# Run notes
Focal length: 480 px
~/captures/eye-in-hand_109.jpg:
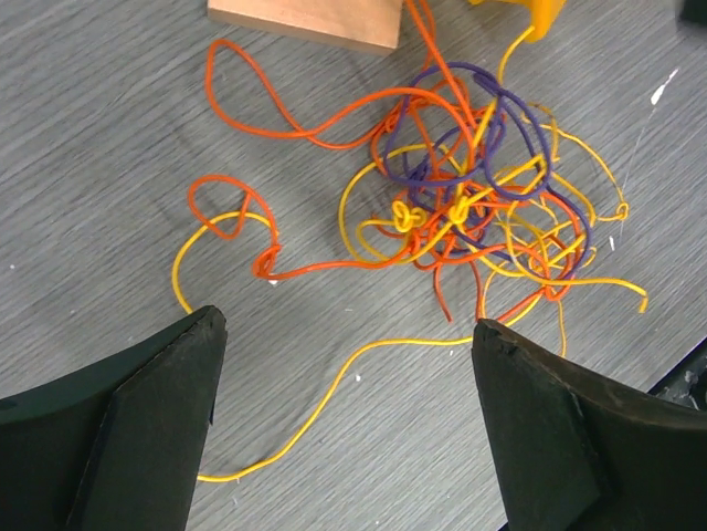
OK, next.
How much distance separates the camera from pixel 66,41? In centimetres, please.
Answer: 17.2 centimetres
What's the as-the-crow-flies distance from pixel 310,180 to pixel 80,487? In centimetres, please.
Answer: 15.3 centimetres
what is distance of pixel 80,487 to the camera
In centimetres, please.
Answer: 7.1 centimetres
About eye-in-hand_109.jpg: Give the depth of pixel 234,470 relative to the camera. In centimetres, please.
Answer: 21.2 centimetres
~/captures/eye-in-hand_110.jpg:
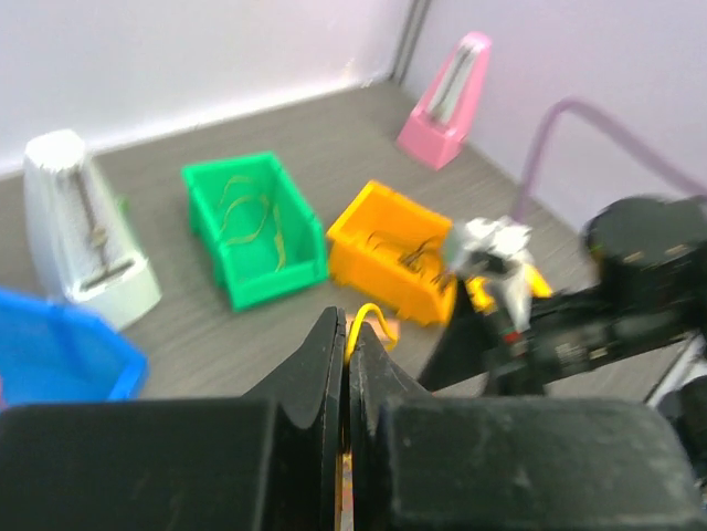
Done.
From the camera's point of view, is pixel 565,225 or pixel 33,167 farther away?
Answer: pixel 565,225
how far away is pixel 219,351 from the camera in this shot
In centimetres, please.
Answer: 51.8 centimetres
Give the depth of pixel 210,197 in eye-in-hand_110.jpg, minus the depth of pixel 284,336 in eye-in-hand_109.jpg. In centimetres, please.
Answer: 39.9 centimetres
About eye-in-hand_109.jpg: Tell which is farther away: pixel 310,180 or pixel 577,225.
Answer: pixel 577,225
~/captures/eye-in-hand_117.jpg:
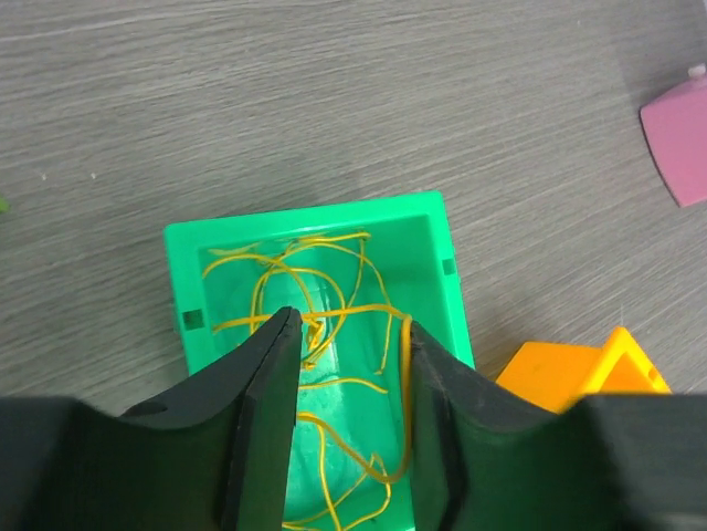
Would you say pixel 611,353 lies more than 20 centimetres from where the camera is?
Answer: yes
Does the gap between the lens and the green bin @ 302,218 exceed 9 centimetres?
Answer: yes
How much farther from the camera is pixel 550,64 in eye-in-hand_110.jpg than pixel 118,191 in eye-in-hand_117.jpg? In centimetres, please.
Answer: 53.7 centimetres
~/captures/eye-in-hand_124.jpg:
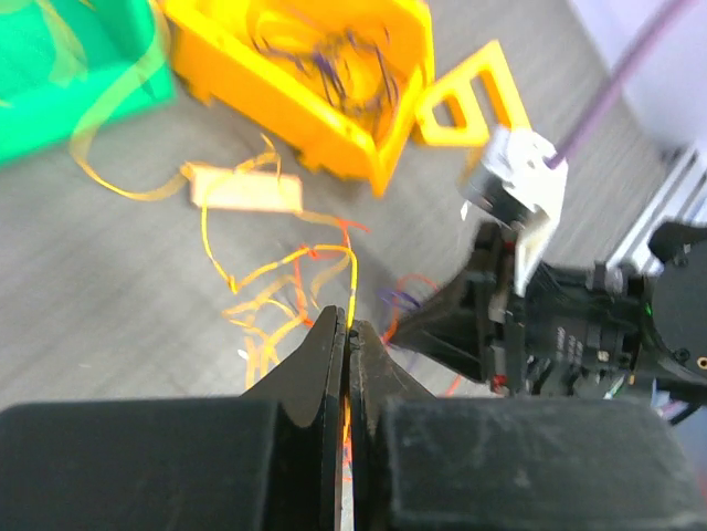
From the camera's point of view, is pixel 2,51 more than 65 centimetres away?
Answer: no
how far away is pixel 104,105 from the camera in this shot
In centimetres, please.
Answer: 27.5 centimetres
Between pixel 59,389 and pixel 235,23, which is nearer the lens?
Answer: pixel 59,389
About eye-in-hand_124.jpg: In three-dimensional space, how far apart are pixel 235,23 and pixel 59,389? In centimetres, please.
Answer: 27.4 centimetres
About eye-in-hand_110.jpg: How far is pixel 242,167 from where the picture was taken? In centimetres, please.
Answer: 60.5 centimetres
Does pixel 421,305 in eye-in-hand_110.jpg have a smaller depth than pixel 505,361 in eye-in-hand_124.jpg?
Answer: no
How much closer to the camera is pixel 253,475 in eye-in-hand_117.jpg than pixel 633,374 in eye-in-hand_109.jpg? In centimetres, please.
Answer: 19.9 centimetres
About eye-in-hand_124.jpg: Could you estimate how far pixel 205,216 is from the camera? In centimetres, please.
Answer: 33.1 centimetres
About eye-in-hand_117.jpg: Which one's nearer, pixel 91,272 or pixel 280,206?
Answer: pixel 91,272
